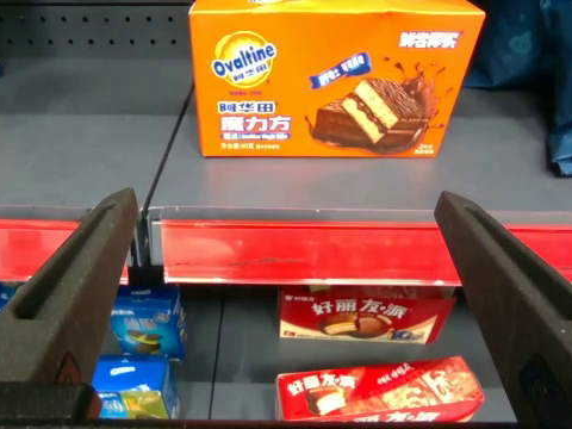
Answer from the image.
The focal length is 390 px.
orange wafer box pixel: (329, 78)
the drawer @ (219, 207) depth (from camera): Drawer not found
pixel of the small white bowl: Small white bowl not visible
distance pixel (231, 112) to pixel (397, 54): 11 centimetres
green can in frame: N
